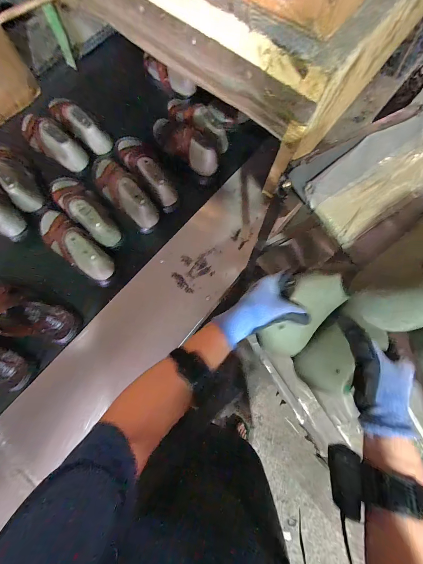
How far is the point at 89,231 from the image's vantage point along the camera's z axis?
1.992 feet

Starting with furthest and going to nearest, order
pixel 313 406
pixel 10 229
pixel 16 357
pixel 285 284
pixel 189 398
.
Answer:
pixel 313 406, pixel 10 229, pixel 16 357, pixel 285 284, pixel 189 398

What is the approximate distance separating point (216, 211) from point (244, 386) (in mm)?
940

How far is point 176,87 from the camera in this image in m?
0.825

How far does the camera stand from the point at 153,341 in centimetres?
62.6

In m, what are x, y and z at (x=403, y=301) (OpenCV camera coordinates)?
(0.162, 0.017, 0.196)

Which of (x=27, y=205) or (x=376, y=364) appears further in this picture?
(x=27, y=205)

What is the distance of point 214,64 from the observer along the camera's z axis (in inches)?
20.32

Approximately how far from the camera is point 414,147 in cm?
31.6

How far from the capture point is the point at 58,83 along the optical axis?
0.874 meters

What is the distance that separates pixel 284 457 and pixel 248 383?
0.379 meters

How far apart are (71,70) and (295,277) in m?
1.114

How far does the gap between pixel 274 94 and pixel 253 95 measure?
0.166 feet

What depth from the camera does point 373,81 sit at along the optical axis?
0.890 meters

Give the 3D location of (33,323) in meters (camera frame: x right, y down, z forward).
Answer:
(-0.439, 0.105, 0.576)

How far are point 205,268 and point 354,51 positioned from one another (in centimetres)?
52.9

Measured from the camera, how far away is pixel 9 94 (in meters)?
0.771

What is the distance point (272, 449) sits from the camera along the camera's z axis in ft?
3.809

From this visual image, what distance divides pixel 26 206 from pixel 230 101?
62.0 cm

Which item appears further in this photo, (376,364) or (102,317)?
(102,317)

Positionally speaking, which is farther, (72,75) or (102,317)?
(72,75)

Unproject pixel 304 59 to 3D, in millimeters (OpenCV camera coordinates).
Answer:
(161, -383, 405)

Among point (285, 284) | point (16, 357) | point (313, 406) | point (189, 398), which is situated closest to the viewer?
point (189, 398)
